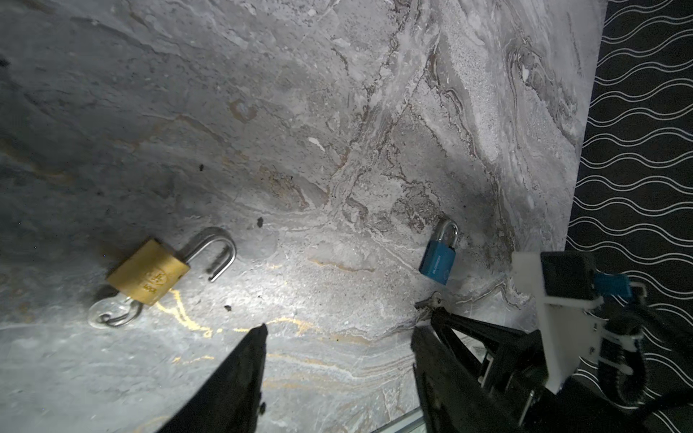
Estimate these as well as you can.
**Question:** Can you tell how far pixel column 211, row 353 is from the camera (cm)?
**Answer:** 14.8

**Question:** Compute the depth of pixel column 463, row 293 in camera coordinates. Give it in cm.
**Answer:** 30.1

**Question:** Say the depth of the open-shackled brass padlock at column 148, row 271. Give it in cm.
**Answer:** 11.8

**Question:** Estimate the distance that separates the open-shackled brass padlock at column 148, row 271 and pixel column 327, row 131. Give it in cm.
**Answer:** 12.9

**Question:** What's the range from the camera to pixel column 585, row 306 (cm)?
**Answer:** 16.4

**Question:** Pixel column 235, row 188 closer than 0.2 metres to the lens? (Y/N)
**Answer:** Y

